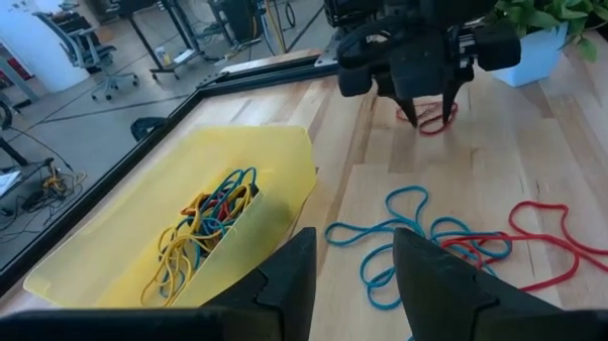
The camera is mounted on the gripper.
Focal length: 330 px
What vertical direction in the picture is the translucent yellow bin @ (x=95, y=273) from the white pot @ (x=541, y=43), up or down?

down

Should the gripper translate right or left in the image frame to increase separation from the translucent yellow bin @ (x=95, y=273)?

right

Is the white pot @ (x=541, y=43) on the right-hand or left-hand side of the translucent yellow bin @ (x=95, y=273) in this picture?

right

